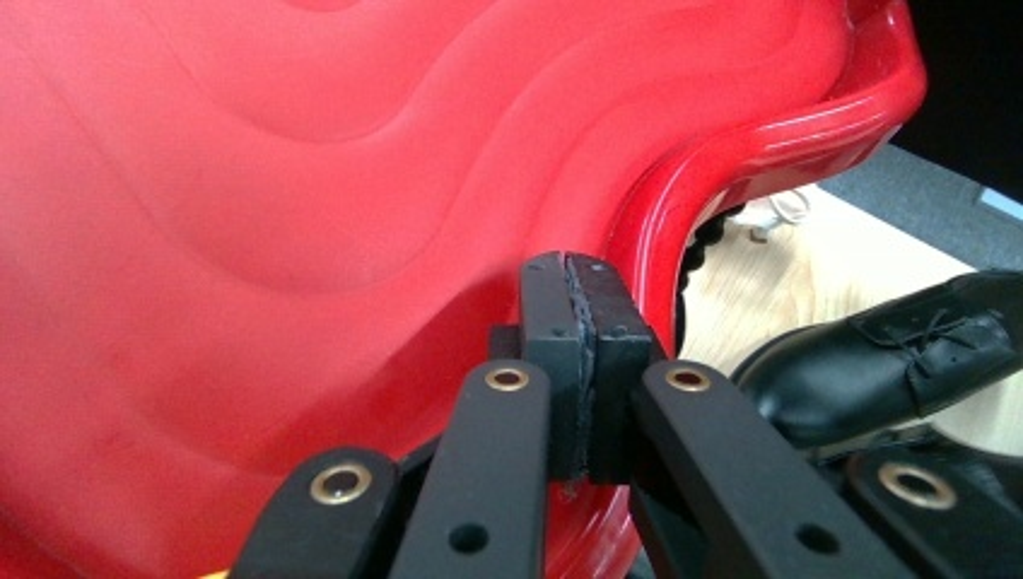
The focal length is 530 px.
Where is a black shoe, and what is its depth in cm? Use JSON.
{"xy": [881, 363], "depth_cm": 38.6}
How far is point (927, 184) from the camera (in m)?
1.480
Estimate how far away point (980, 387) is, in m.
0.377
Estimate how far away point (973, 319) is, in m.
0.375
